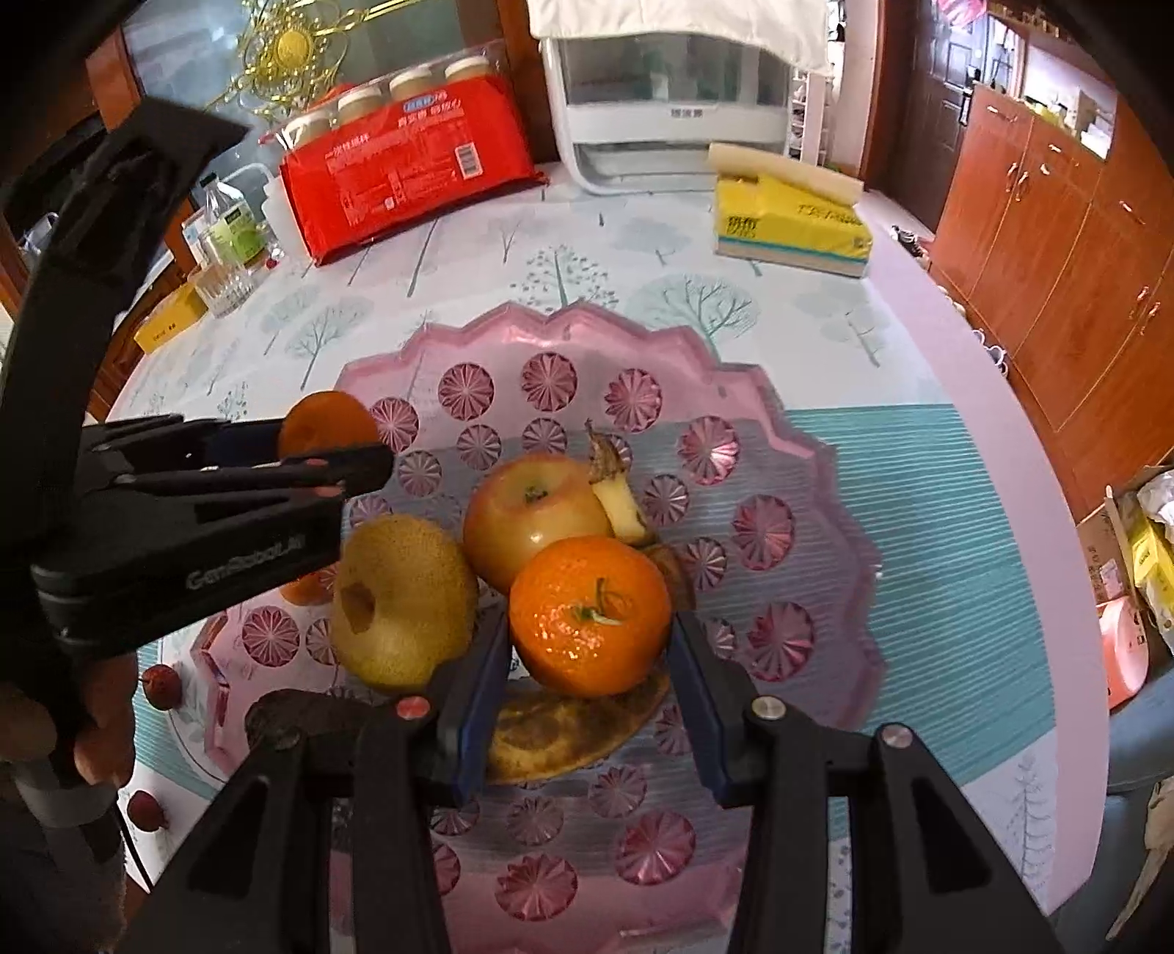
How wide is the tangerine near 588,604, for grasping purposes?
4.1 cm
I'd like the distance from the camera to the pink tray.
11.7 cm
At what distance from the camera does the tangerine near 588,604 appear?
10.3 cm
